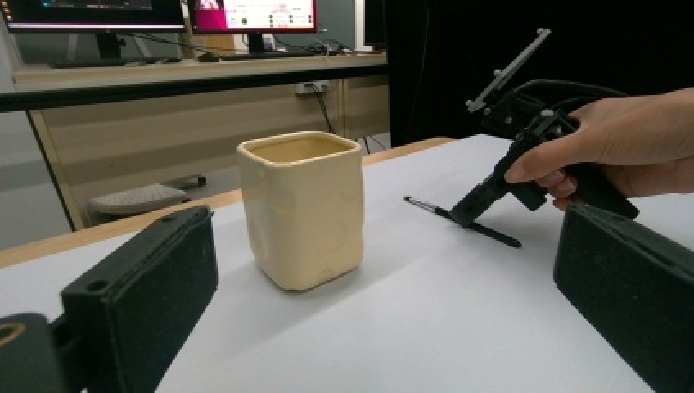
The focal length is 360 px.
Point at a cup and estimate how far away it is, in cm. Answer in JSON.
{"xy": [301, 176], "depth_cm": 23.9}
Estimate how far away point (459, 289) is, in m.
0.281
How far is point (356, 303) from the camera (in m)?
0.268
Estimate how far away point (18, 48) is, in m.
1.614
